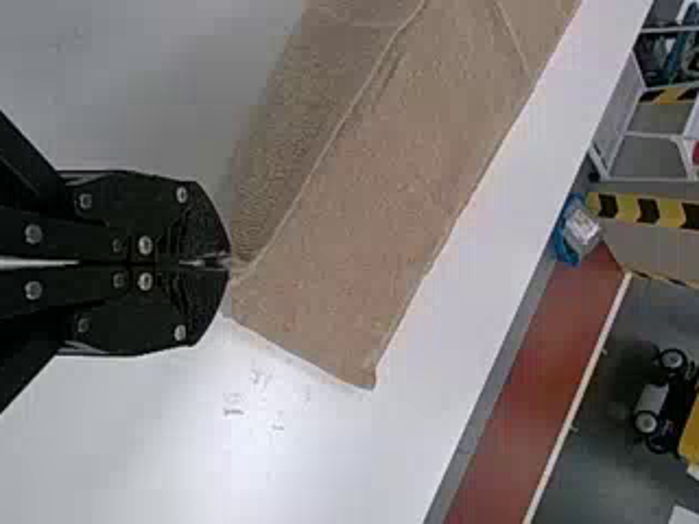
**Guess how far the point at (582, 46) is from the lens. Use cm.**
58.0

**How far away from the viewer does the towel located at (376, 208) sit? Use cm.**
41.3

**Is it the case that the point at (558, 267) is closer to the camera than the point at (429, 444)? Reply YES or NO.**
NO

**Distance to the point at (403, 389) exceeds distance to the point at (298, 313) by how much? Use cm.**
11.2

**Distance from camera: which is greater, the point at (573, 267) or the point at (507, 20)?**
point at (573, 267)

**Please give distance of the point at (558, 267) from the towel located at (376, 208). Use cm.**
212.0

